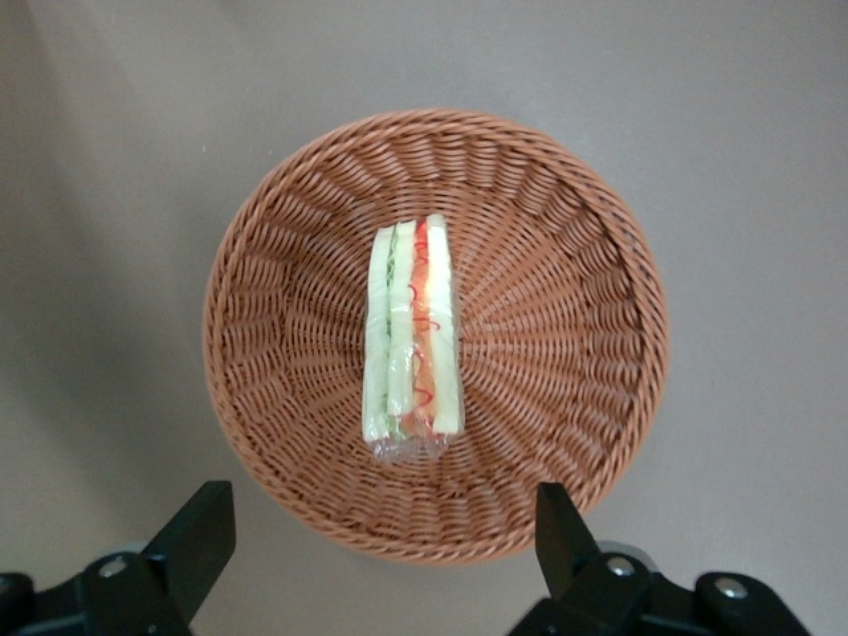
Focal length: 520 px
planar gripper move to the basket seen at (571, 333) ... 11.4 centimetres right / 1.4 centimetres up
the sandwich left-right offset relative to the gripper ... 0.5 centimetres right
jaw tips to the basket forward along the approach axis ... 19.9 centimetres
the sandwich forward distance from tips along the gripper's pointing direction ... 11.9 centimetres
